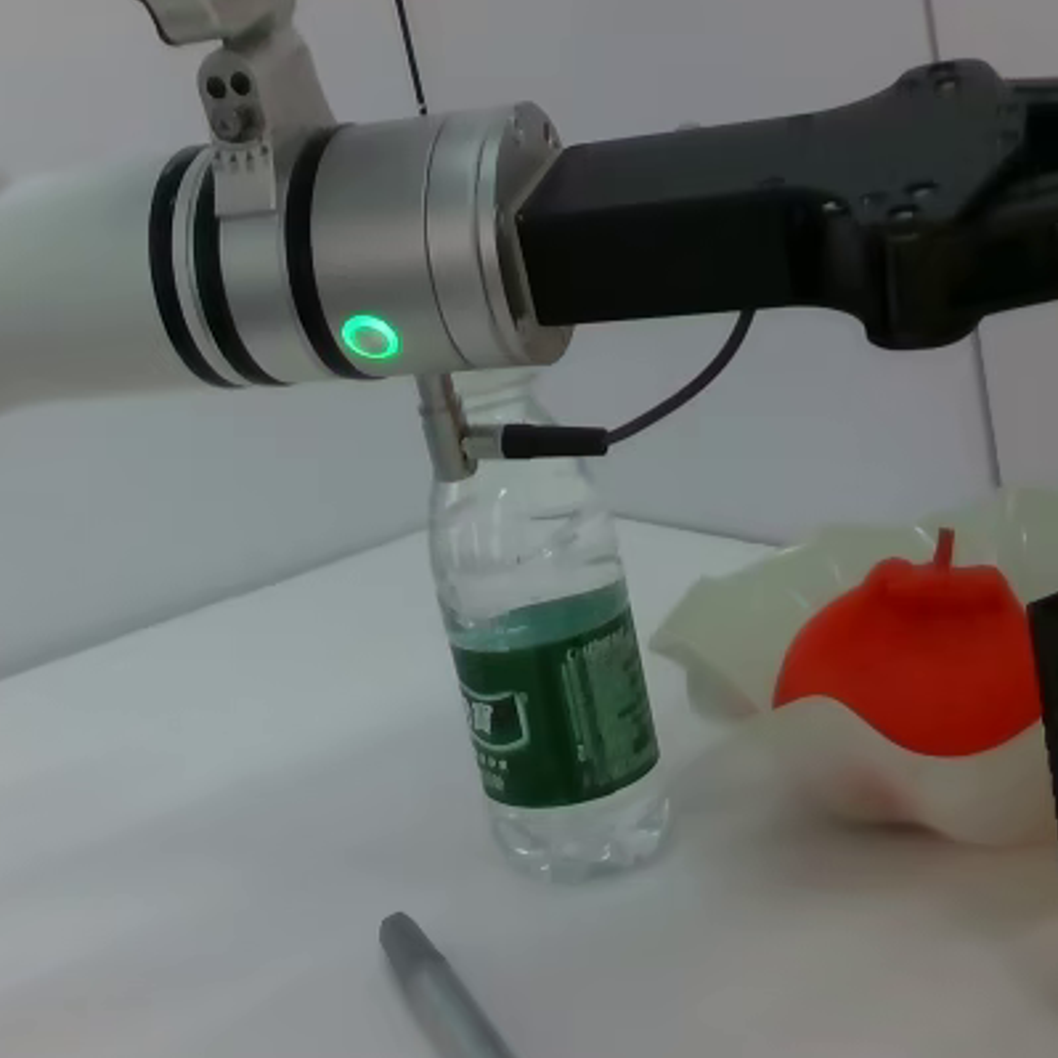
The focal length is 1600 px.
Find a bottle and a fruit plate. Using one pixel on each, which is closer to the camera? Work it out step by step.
Bottle: pixel (529, 574), depth ~ 48.5 cm
Fruit plate: pixel (730, 632), depth ~ 57.2 cm
Depths: 48.5 < 57.2
Answer: bottle
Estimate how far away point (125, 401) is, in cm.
91.4
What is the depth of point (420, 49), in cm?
95.3
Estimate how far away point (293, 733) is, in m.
0.705
